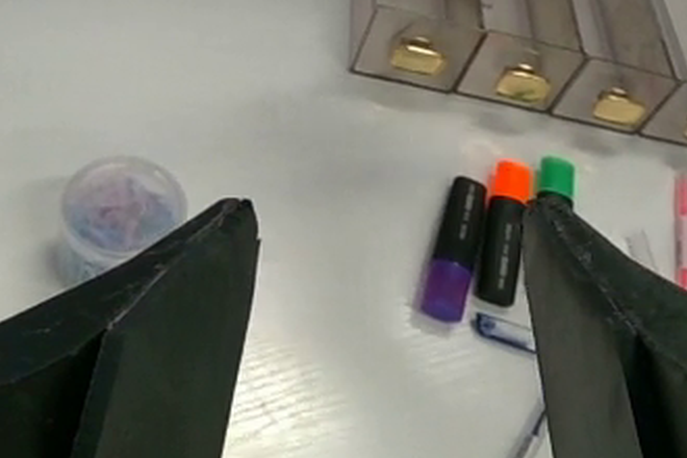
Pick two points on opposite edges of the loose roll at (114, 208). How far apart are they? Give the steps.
True size ≈ 6.2 cm
Endpoints: (61, 235), (174, 179)
Size in the image = √((174 - 61)² + (235 - 179)²) = 126 px
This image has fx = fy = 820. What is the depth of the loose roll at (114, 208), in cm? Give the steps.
Depth = focal length × true size / size in the image = 820 × 6.2 / 126 = 40.3 cm
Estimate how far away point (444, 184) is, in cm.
53.9
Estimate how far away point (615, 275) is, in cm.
10.1
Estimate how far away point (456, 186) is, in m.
0.524
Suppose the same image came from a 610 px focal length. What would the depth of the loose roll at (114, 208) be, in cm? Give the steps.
Depth = focal length × true size / size in the image = 610 × 6.2 / 126 = 30.0 cm
